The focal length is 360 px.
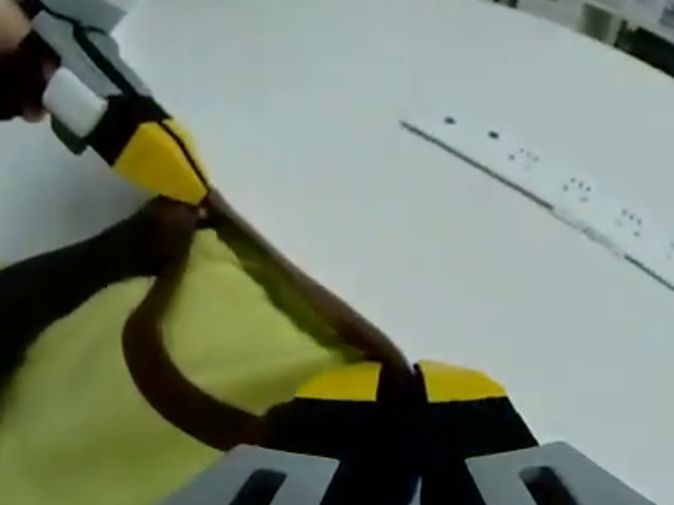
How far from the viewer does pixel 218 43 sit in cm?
39.6

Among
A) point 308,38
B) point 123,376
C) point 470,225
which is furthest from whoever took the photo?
point 308,38

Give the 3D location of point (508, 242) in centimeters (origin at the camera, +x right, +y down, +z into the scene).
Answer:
(8.7, -0.4, 17.0)

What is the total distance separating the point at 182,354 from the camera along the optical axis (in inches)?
5.39

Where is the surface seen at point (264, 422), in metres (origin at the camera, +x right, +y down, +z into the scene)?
(-0.028, 0.062, 0.120)

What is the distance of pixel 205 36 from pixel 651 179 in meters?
0.557

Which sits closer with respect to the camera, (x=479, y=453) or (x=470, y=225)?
(x=479, y=453)

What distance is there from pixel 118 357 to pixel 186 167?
0.307 feet

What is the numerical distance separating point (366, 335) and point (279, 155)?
140 millimetres

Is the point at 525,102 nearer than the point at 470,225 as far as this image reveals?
No

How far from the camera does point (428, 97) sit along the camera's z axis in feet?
0.901

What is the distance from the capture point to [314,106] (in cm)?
26.6

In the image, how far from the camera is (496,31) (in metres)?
0.442

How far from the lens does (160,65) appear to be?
1.175 ft

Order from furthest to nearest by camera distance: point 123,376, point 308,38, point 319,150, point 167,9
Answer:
point 167,9
point 308,38
point 319,150
point 123,376

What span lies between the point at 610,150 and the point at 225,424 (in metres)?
0.319

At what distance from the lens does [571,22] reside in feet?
4.360

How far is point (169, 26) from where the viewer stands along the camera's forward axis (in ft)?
1.655

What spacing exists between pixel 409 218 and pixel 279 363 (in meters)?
0.098

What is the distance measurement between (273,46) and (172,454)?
410 millimetres

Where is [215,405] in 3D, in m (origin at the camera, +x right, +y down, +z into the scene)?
(-0.048, 0.058, 0.124)

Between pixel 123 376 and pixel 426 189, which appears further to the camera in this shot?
pixel 426 189

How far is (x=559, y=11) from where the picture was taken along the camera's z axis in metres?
1.335
